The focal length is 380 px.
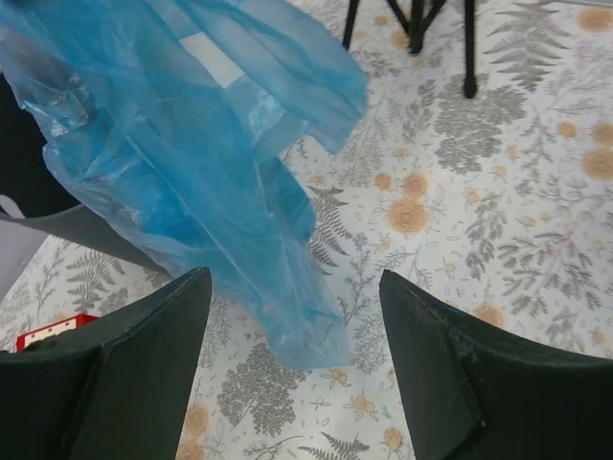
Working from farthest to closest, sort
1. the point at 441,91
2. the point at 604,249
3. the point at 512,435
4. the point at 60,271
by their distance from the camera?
the point at 60,271, the point at 441,91, the point at 604,249, the point at 512,435

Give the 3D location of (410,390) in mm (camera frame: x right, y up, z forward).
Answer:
(33, -47, 112)

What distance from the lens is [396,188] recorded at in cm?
46.0

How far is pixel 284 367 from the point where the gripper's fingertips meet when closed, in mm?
288

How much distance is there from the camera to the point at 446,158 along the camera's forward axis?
1.508ft

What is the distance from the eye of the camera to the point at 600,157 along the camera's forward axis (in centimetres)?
41.8

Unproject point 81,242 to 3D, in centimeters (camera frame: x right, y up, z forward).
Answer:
(-17.1, -0.7, 29.4)

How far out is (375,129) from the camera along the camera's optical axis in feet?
1.63

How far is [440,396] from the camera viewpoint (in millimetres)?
89

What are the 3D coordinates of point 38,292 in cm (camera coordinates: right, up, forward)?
(-36.9, -8.4, 52.7)

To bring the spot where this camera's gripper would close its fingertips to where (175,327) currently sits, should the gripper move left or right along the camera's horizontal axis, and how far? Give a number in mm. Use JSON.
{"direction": "left", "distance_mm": 35}

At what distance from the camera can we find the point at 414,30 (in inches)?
19.26

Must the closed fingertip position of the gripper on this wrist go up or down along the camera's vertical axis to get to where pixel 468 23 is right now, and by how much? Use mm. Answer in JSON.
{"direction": "up", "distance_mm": 248}

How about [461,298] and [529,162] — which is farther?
[529,162]

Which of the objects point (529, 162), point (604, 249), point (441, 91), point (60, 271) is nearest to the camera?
point (604, 249)

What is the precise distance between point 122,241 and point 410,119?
1.243 ft

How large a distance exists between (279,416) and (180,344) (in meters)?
0.33

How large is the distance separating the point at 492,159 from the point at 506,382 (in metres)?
0.45

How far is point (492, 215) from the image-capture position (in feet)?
1.39

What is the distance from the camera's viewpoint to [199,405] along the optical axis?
1.377 ft

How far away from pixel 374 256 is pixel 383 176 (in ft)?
0.34

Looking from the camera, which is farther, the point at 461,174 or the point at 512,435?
the point at 461,174

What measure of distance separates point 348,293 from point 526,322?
7.20 inches

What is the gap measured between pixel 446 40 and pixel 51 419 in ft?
1.99

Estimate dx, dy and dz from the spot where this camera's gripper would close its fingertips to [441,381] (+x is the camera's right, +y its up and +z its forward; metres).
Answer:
(0.035, -0.017, -0.062)

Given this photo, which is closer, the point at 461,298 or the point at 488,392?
the point at 488,392

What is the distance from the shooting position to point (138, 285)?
494 mm
